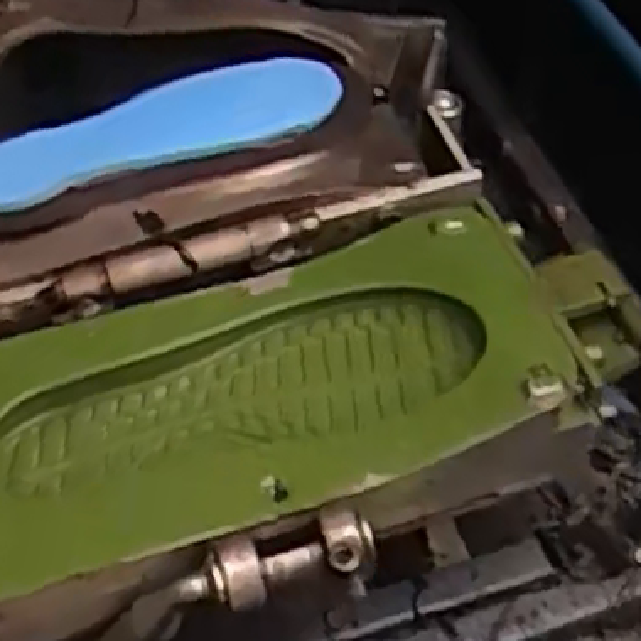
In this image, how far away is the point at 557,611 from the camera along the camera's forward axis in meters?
0.658

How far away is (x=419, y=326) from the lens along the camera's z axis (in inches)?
25.13

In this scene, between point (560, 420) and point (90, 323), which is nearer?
point (560, 420)

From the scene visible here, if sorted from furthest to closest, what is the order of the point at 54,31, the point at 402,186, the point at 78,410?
the point at 54,31
the point at 402,186
the point at 78,410

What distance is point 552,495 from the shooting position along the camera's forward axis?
0.726m

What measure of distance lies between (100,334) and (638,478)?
1.192 ft

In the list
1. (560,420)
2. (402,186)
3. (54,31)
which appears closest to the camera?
(560,420)

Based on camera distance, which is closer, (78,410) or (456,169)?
(78,410)

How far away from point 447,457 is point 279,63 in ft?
1.052

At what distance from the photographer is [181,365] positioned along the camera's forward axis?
65.3cm

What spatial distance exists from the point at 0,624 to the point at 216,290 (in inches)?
8.37

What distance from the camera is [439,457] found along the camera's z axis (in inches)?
22.61

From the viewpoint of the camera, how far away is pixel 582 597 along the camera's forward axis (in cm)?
65.8

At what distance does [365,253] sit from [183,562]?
0.214 metres

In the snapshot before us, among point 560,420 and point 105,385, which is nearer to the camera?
point 560,420

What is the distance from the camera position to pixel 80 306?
2.180 ft

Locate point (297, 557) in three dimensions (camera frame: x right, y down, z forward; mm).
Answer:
(-10, 109, 534)

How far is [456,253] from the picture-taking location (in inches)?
25.70

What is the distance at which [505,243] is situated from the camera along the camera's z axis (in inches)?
25.61

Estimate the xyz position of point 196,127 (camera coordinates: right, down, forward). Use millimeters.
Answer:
(-76, -119, 706)

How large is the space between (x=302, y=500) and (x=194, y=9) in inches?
16.55

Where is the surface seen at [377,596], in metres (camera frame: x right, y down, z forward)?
(0.034, 0.162, 0.682)

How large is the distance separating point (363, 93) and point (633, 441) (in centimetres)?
29.7
